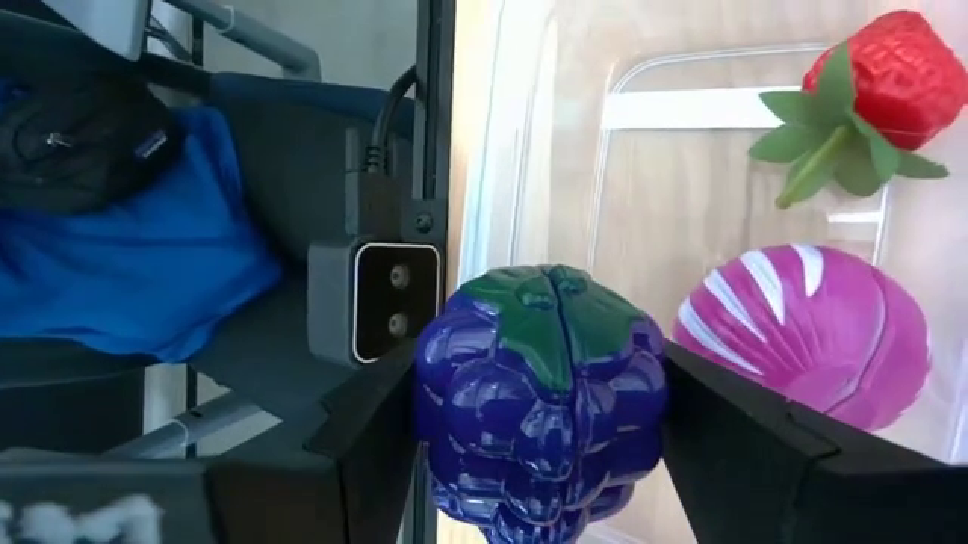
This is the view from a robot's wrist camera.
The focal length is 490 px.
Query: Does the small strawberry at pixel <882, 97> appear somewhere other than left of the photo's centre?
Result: Yes.
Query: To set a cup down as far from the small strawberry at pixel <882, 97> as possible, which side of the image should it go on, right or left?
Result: Left.
